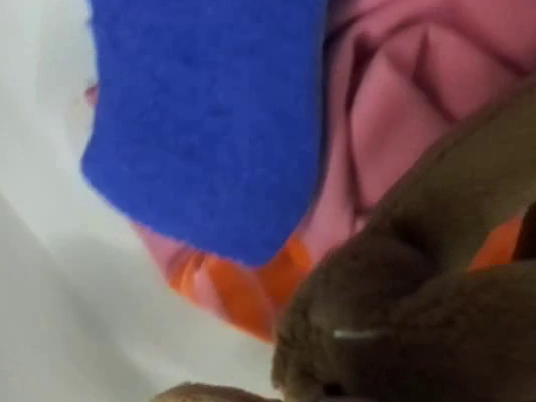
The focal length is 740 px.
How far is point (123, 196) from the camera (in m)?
0.221
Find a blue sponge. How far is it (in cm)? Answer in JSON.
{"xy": [208, 9], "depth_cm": 18.2}
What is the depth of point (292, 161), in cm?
19.8
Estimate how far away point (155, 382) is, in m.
0.366
